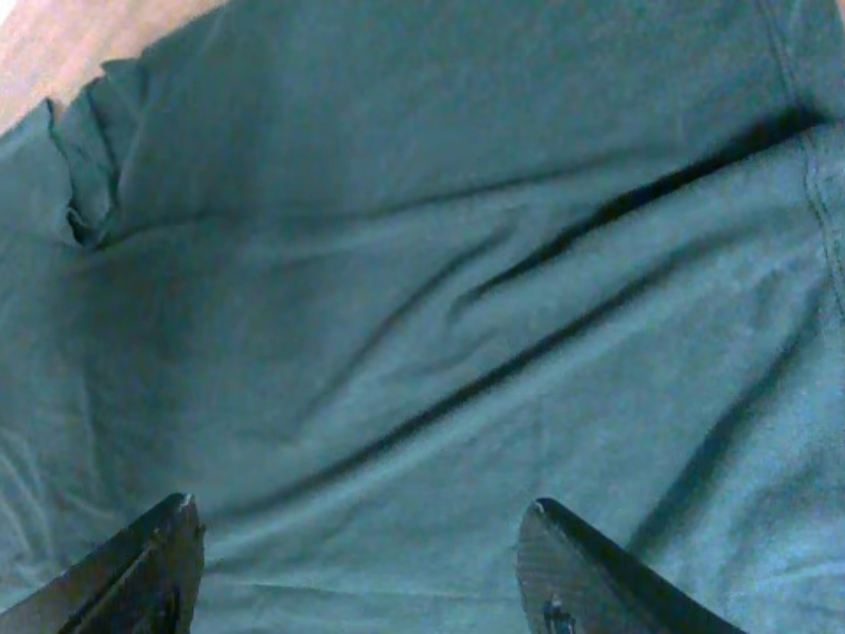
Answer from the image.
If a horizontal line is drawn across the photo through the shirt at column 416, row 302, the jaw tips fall below it.
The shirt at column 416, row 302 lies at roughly 324 mm from the camera.
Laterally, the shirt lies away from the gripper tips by 31 mm to the right.
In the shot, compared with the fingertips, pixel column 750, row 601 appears lower.
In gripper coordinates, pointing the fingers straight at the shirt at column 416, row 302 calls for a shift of 31 mm to the right and 57 mm down.
